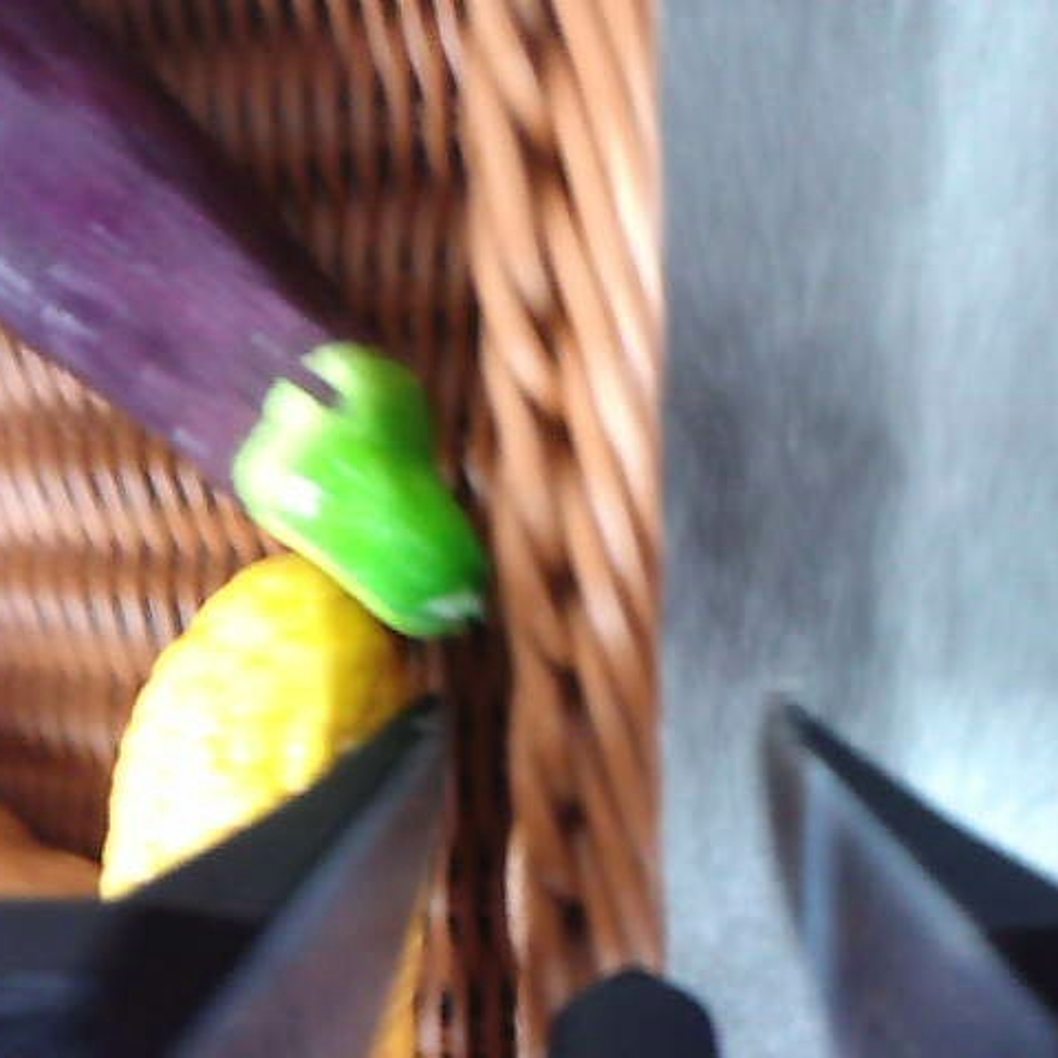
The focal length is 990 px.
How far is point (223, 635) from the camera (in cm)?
12.6
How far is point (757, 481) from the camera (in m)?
0.15
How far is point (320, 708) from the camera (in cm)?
12.4
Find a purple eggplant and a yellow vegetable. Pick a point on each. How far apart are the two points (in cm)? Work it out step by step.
Purple eggplant: at (78, 245), depth ≈ 11.7 cm
Yellow vegetable: at (254, 686), depth ≈ 12.3 cm
Difference across the image ≈ 5.6 cm
Depth difference = 12.3 - 11.7 = 0.6 cm
Total distance = sqrt(difference across the image^2 + depth difference^2) = sqrt(5.6^2 + 0.6^2) = 5.6 cm
